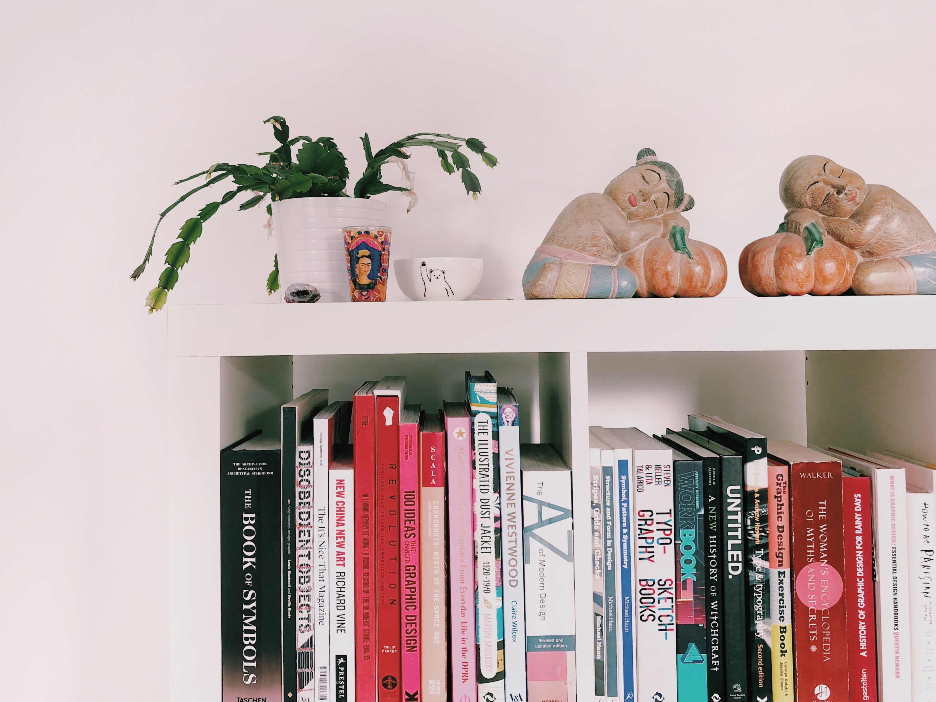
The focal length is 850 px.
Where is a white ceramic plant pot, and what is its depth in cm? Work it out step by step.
Pixel: (320, 240)
Opposite edges: (281, 295), (348, 197)
Size in the image = √((348 - 281)² + (295 - 197)²) = 119 px
Actual size ≈ 11.9 cm
Depth = focal length × actual size / size in the image = 850 × 11.9 / 119 = 85.0 cm
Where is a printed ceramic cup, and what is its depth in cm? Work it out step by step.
Pixel: (368, 262)
Opposite edges: (367, 226), (369, 301)
Size in the image = √((369 - 367)² + (301 - 226)²) = 75 px
Actual size ≈ 7.2 cm
Depth = focal length × actual size / size in the image = 850 × 7.2 / 75 = 81.6 cm
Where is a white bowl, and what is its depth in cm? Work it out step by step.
Pixel: (438, 278)
Opposite edges: (390, 276), (481, 278)
Size in the image = √((481 - 390)² + (278 - 276)²) = 91 px
Actual size ≈ 8.8 cm
Depth = focal length × actual size / size in the image = 850 × 8.8 / 91 = 82.2 cm
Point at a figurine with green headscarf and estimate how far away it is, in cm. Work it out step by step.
Pixel: (626, 242)
Opposite edges: (526, 268), (688, 229)
Size in the image = √((688 - 526)² + (268 - 229)²) = 167 px
Actual size ≈ 16.0 cm
Depth = focal length × actual size / size in the image = 850 × 16.0 / 167 = 81.4 cm
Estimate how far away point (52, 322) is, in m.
1.109
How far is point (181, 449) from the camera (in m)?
0.781
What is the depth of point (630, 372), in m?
1.066
